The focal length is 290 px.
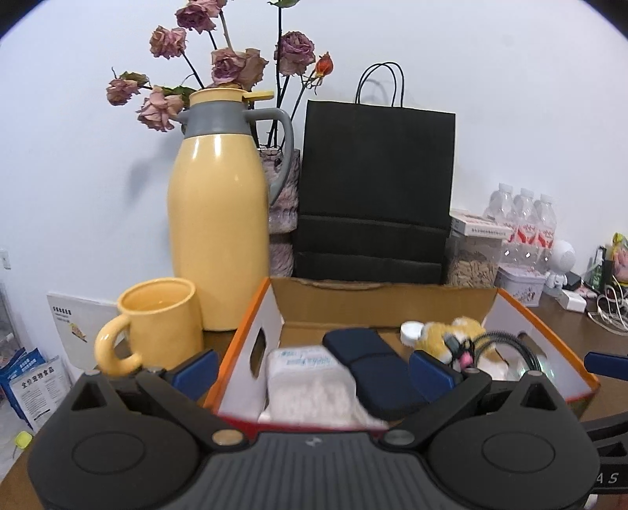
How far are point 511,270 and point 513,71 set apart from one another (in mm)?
456

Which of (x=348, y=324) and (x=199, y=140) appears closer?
(x=199, y=140)

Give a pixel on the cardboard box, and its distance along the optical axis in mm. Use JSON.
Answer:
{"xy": [385, 304], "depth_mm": 367}

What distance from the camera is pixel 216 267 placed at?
0.336 m

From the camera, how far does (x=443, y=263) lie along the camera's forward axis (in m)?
0.490

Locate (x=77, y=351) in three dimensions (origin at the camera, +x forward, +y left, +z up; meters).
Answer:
(0.818, 0.904, -0.259)

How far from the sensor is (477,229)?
401 millimetres

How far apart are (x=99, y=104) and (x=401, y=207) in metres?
0.802

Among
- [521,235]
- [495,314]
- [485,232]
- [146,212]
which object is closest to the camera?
[495,314]

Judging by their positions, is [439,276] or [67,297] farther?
[67,297]

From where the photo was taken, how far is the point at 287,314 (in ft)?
1.236

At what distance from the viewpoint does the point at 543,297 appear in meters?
0.506

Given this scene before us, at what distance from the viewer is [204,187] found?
304mm

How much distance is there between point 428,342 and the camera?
276mm

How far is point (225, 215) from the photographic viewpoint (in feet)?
1.055

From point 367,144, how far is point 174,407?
0.456m

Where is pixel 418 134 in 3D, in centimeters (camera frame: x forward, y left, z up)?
(40.2, -16.6, 23.9)

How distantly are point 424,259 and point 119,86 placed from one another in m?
0.617

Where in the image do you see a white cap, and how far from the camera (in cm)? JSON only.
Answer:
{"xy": [410, 332], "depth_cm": 35.1}
